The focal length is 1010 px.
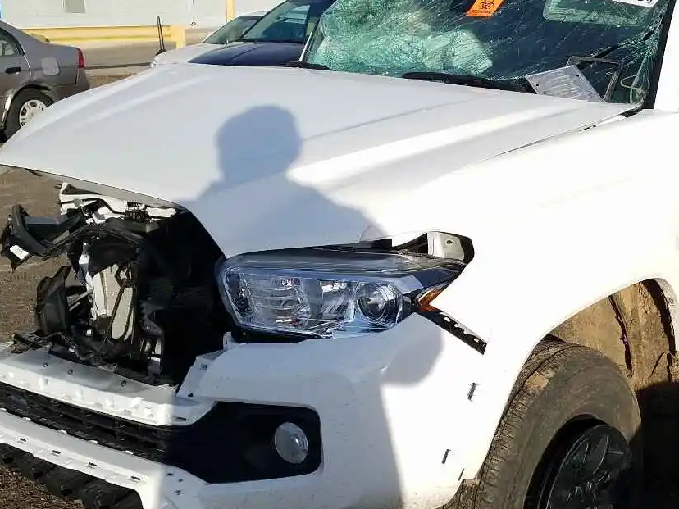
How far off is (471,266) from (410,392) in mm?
346

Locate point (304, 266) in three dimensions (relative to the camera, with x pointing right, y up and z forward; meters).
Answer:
(-0.08, -0.03, 2.40)

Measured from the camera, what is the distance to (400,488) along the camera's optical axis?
2.27 meters

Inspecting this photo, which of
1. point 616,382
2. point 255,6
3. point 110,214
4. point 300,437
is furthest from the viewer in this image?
point 255,6

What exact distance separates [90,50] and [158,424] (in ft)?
95.9

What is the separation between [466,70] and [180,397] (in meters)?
1.74

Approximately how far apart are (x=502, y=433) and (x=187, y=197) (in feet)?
3.18

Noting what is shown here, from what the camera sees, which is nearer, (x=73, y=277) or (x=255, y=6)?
(x=73, y=277)

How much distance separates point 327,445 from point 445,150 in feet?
2.89

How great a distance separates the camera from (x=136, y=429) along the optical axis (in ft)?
8.60

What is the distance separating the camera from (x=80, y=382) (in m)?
2.80

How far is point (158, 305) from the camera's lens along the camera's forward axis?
282cm

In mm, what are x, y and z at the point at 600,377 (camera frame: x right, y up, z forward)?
(722, -341, 2740)

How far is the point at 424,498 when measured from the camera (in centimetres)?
230

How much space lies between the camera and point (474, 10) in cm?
387

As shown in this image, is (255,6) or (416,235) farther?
(255,6)

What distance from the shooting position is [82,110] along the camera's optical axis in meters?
3.42

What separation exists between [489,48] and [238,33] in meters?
10.9

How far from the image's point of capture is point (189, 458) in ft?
8.13

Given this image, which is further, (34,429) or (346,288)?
(34,429)

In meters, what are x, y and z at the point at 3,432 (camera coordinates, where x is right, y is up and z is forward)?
(-0.92, -0.49, 2.91)

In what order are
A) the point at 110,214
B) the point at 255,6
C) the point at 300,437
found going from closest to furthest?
the point at 300,437
the point at 110,214
the point at 255,6

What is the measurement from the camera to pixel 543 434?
2.53 m
